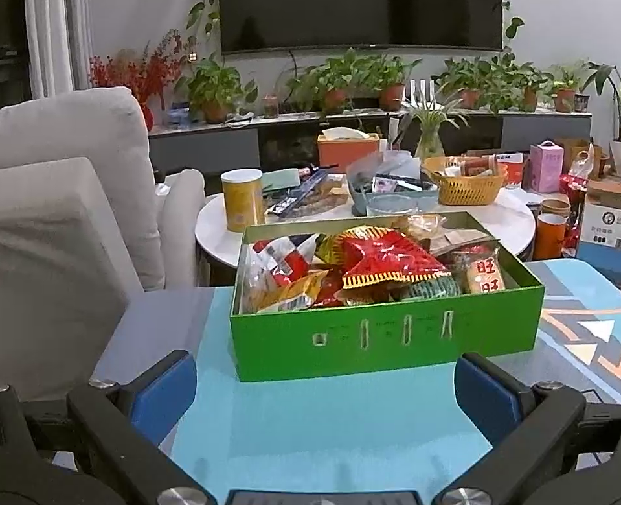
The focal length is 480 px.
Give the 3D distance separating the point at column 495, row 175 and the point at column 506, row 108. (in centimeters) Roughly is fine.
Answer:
~176 centimeters
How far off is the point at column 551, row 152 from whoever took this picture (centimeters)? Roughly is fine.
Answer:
About 237 centimeters from the camera.
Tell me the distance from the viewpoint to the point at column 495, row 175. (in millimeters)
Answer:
Around 1043 millimeters.
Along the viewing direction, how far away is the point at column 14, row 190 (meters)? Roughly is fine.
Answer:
That's 0.46 meters.
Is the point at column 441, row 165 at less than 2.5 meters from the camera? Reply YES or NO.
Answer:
YES
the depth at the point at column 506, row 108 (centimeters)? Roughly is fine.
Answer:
Looks like 253 centimeters.
